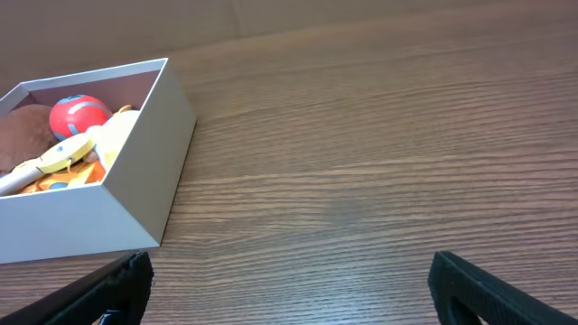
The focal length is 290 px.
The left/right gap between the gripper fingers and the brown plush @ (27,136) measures 263 millimetres to the left.
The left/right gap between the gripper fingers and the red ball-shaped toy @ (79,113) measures 219 millimetres to the left.
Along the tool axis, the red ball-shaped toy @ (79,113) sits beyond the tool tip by 224 millimetres.
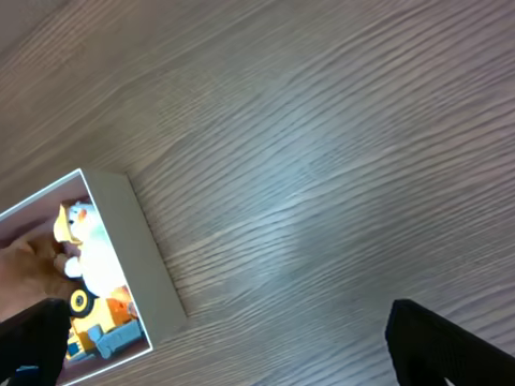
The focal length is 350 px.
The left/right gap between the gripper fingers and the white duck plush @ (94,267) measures 136 millimetres to the left.
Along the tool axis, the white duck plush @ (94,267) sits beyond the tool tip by 228 millimetres.
